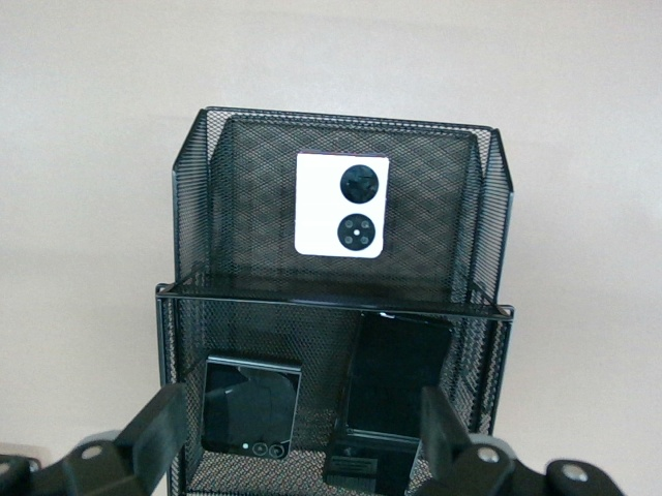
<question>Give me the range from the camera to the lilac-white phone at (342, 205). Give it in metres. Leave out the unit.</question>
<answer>0.331</answer>
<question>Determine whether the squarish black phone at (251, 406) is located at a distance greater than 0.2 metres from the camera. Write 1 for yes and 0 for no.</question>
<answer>1</answer>
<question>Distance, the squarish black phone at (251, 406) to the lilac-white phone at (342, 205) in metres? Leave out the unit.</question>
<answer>0.175</answer>
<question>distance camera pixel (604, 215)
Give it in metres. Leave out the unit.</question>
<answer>0.410</answer>
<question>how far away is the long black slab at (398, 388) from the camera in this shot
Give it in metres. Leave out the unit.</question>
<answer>0.327</answer>
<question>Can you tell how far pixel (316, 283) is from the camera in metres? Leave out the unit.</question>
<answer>0.431</answer>
